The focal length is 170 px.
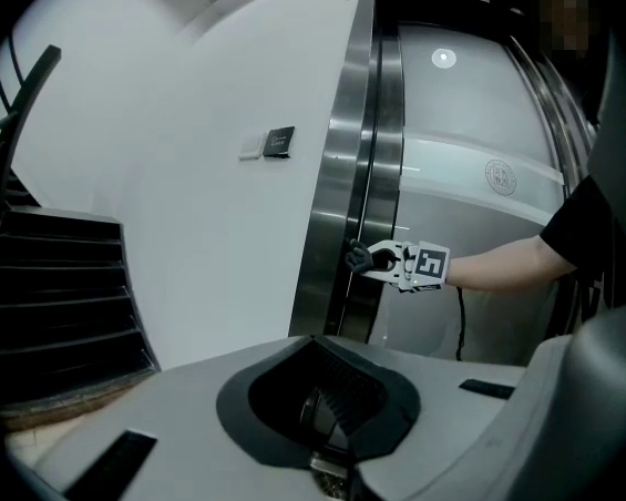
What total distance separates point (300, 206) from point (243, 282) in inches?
9.82

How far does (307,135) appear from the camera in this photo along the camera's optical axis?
1.224 feet

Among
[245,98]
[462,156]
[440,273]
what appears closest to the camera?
[440,273]

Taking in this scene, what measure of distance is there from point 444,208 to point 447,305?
276 mm

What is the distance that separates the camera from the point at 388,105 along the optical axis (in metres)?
0.45

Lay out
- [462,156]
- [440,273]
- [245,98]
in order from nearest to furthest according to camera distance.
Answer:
[440,273], [462,156], [245,98]

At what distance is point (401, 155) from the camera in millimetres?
435

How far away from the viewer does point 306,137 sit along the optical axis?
0.37 metres

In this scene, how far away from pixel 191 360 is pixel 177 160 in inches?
36.02

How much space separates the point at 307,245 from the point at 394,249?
0.19 metres

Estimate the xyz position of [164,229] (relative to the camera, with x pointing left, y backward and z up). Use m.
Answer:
(0.698, -0.635, 0.091)

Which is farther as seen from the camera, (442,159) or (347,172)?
(442,159)

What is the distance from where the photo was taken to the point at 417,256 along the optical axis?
28.7cm

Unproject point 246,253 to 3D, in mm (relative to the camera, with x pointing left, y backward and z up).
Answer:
(176, -426, -8)

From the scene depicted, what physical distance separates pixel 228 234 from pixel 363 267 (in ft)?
1.24

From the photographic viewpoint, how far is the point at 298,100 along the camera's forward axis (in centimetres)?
38.8

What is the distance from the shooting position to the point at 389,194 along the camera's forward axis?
44.9cm

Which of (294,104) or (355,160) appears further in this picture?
(294,104)

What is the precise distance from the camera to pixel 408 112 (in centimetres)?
42.9

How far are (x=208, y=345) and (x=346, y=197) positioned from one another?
0.62 m

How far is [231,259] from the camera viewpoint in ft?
1.46

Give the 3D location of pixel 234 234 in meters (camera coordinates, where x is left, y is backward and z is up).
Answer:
(0.222, -0.446, 0.045)

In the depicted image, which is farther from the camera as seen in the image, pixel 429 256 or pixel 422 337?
pixel 422 337
